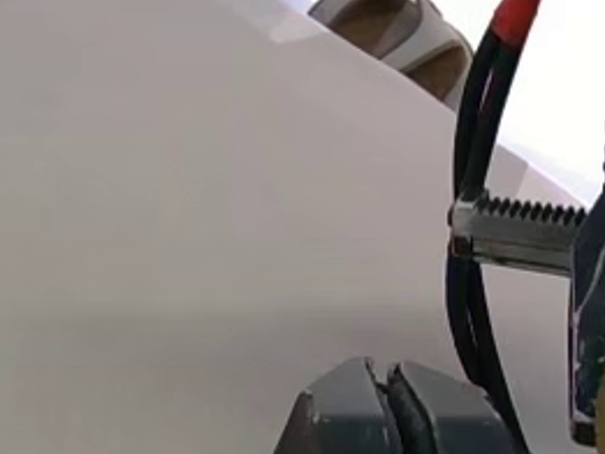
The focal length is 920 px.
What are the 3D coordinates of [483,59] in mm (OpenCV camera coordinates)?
(40, -37, 208)

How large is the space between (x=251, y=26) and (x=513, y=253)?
16.21 inches

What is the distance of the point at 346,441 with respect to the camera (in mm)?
75

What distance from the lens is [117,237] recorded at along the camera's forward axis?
0.29 meters

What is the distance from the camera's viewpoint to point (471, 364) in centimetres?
23.4

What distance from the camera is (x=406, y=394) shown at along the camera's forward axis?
87 millimetres

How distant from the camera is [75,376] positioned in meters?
0.22

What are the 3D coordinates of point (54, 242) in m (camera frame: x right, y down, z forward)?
(-0.072, 0.005, 0.267)

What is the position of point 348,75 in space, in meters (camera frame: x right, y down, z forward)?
(0.030, -0.095, 0.599)

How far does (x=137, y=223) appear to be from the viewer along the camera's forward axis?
0.30 m

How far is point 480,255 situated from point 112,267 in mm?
118

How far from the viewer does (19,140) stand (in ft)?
1.01

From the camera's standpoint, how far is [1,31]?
0.38 m

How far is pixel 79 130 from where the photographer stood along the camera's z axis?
33.8 cm
